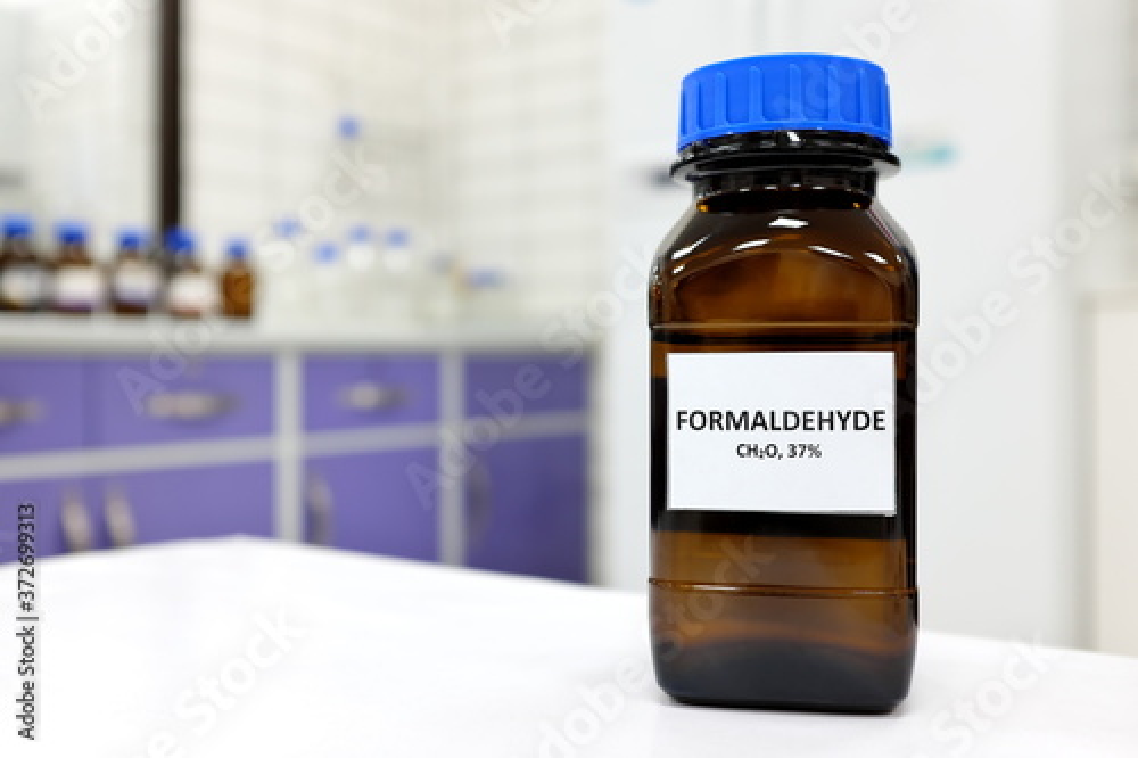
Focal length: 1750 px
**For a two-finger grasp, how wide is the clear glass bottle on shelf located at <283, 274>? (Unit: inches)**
2.7

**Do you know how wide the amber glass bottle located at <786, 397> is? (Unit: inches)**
2.9

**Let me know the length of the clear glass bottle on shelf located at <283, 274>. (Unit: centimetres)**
14.6

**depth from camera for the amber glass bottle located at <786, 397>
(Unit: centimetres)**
49.0

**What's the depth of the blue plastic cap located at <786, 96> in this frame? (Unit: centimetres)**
49.5

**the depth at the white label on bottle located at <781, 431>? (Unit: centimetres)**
49.0

